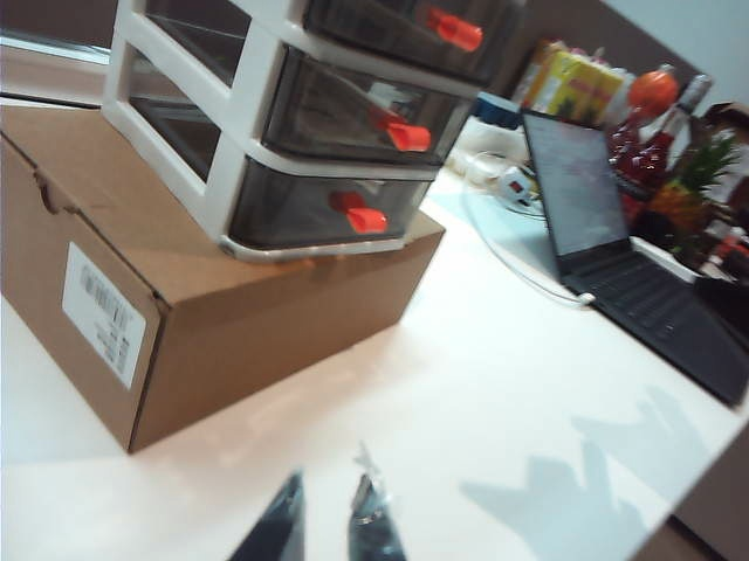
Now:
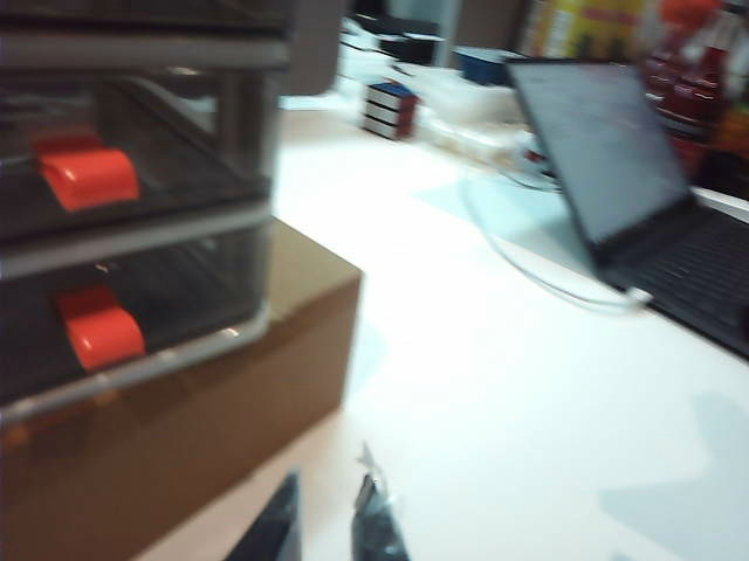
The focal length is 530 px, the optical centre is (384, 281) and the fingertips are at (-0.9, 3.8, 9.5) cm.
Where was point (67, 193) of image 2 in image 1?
[403, 143]
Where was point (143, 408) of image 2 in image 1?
[349, 270]
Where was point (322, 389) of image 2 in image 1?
[399, 302]
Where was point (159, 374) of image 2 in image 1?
[361, 253]
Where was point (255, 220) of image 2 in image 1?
[431, 177]
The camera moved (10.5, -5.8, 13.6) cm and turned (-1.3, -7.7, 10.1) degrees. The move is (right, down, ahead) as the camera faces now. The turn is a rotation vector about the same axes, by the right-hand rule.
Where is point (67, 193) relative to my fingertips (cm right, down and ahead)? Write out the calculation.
Same point in image 1: (403, 143)
Lens distortion: small
Corrected for the turn = (403, 143) rotated by (1.3, 7.7, -10.1) degrees = (449, 121)
Parallax in x = 449 - 67 = 382 px
Pixels from centre = 449 - 384 = 65 px
Depth = (focal length × move right - pixels from centre × move ahead) / parallax = (530 × 10.5 - 65 × 13.6) / 382 = (5565 - 884) / 382 = 4681 / 382 = 12.3 cm
Right of the camera = (x - centre x) × depth / focal length = (67 - 384) × 12.3 / 530 = -7.4 cm
Down from the camera = (y - centre y) × depth / focal length = (193 - 281) × 12.3 / 530 = -2.0 cm
From the fingertips = (right, down, depth) - fingertips = (-7.4, -2.0, 12.3) - (-0.9, 3.8, 9.5) = (-6.5, -5.8, 2.8) cm
If I closed now, would that point be between the fingertips? no
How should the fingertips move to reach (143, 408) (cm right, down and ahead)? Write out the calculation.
Same point in image 1: (349, 270)
Lens distortion: small
Corrected for the turn = (349, 270) rotated by (1.3, 7.7, -10.1) degrees = (418, 258)
Parallax in x = 418 - 143 = 275 px
Pixels from centre = 418 - 384 = 34 px
Depth = (focal length × move right - pixels from centre × move ahead) / parallax = (530 × 10.5 - 34 × 13.6) / 275 = (5565 - 462.4) / 275 = 5102.6 / 275 = 18.6 cm
Right of the camera = (x - centre x) × depth / focal length = (143 - 384) × 18.6 / 530 = -8.5 cm
Down from the camera = (y - centre y) × depth / focal length = (408 - 281) × 18.6 / 530 = 4.5 cm
From the fingertips = (right, down, depth) - fingertips = (-8.5, 4.5, 18.6) - (-0.9, 3.8, 9.5) = (-7.6, 0.7, 9.1) cm
If I closed now, would that point be between the fingertips? no
